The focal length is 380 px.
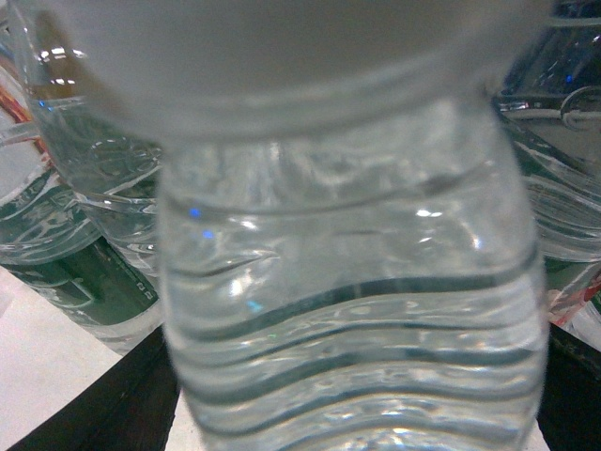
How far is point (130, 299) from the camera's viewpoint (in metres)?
0.171

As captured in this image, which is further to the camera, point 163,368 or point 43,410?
point 43,410

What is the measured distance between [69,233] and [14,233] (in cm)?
1.7

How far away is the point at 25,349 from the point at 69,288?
0.519 ft

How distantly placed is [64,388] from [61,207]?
173 millimetres

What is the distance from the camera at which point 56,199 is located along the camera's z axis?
0.415 ft

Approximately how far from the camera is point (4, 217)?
0.124m

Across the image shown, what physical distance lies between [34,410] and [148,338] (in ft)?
0.719

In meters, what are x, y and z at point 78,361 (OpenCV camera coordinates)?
(-0.155, 0.086, 0.251)

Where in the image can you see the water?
(347,310)

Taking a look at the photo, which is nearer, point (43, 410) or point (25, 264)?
point (25, 264)

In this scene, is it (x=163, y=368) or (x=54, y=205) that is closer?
(x=163, y=368)

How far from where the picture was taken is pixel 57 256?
0.461 ft

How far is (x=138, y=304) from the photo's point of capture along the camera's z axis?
17.5cm

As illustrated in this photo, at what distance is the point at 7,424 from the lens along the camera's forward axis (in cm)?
23.2

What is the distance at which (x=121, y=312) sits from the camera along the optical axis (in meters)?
0.175

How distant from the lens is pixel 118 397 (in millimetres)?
68

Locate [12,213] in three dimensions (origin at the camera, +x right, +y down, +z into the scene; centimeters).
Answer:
(-9.9, -0.7, 12.4)
